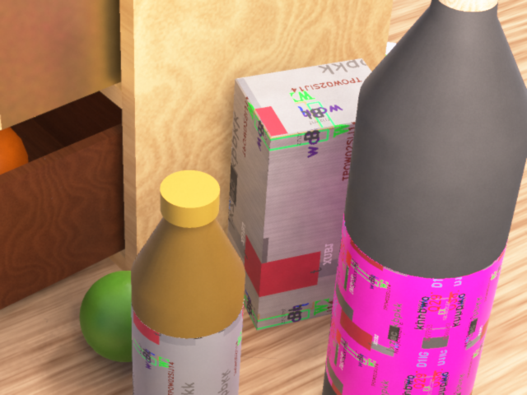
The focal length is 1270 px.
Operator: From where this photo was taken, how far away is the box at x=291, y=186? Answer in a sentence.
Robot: In this image, the depth of the box at x=291, y=186 is roughly 75.7 centimetres.
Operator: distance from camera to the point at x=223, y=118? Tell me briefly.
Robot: The point at x=223, y=118 sits 82.2 centimetres from the camera.
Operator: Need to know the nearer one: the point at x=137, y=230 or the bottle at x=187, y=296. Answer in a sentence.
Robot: Of the point at x=137, y=230 and the bottle at x=187, y=296, the one in front from the camera's view is the bottle at x=187, y=296.
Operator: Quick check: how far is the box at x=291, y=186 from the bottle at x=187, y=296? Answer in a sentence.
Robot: Between the box at x=291, y=186 and the bottle at x=187, y=296, the distance is 13.4 centimetres.
